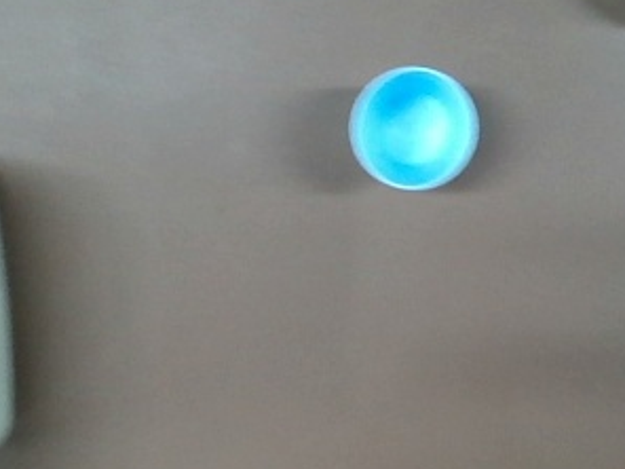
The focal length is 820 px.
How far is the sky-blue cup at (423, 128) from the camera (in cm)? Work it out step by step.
Physical size ≈ 8.5 cm
Edges: (349, 128), (478, 128)
Size in the image = 478 - 349 = 129 px
Distance = focal length · physical size / size in the image = 820 · 8.5 / 129 = 54.0 cm
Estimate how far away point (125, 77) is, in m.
0.60
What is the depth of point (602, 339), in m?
0.64
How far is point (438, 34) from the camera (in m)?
0.59
